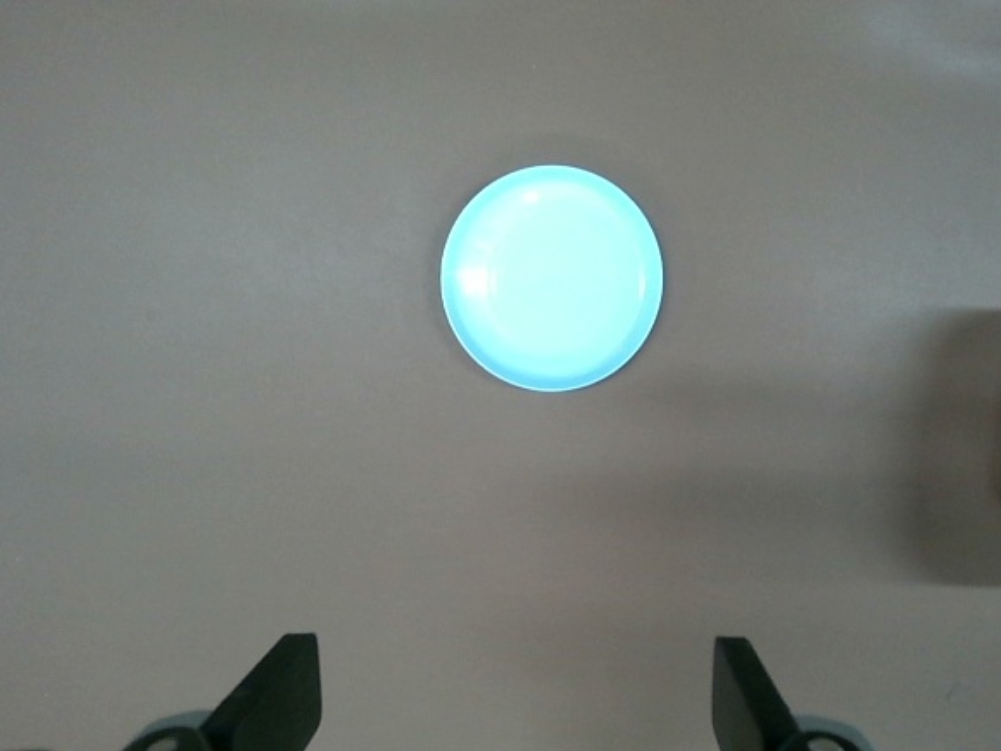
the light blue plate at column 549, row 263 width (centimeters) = 18
